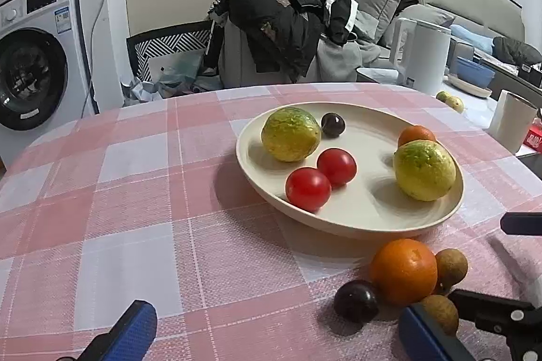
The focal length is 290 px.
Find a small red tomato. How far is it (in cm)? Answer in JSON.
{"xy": [307, 186], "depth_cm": 20.3}
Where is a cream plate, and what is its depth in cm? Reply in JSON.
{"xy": [370, 207], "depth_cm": 22.2}
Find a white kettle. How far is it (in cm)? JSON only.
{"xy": [425, 49], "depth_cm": 65.4}
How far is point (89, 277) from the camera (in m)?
0.174
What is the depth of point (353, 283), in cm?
15.7
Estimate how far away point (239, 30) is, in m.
0.969
